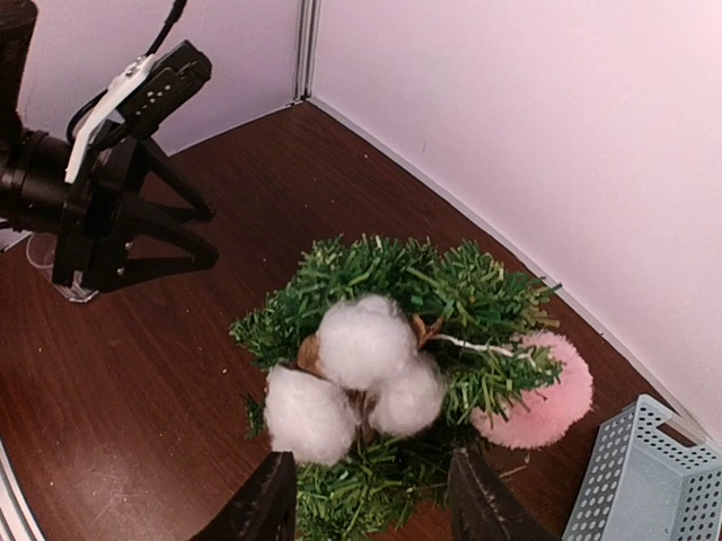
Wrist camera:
In image terms, is the pink pom-pom at <542, 400> left of the end effector? Return a boolean. Answer: false
Is 6.7 cm more than the distance from the fingertips to the cotton balls at <361, 344>? Return a boolean. Answer: true
How deep is the pink pom-pom at <542, 400> relative to the fingertips, in the gripper's pointing direction? Roughly is fine. Answer: 5 cm
